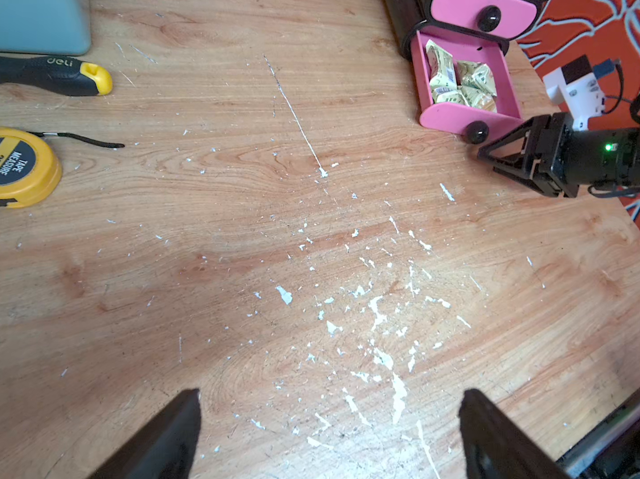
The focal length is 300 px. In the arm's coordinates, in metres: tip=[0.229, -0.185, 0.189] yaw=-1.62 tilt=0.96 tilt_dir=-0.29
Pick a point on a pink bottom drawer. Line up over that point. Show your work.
Pink bottom drawer: pixel (445, 116)
Spot straight below the gripper: (255, 395)
Gap right in the image ≈ 0.220 m
Gap up in the image ≈ 0.322 m
Image right, in the arm's axes = (cos(yaw), sin(yaw)) = (cos(-1.62), sin(-1.62)) = (-0.049, -0.999)
Image up, in the arm's axes = (-sin(yaw), cos(yaw)) = (0.999, -0.049)
Move = gap right × image right + gap up × image up = 0.220 × (-0.049, -0.999) + 0.322 × (0.999, -0.049) = (0.311, -0.236) m
Target = tip + move = (0.229, -0.185) + (0.311, -0.236) = (0.540, -0.421) m
Length of the move = √(0.311² + (-0.236)²) = 0.390 m
Lined up before moving (within 0.02 m)? 0.390 ≥ 0.02, so no
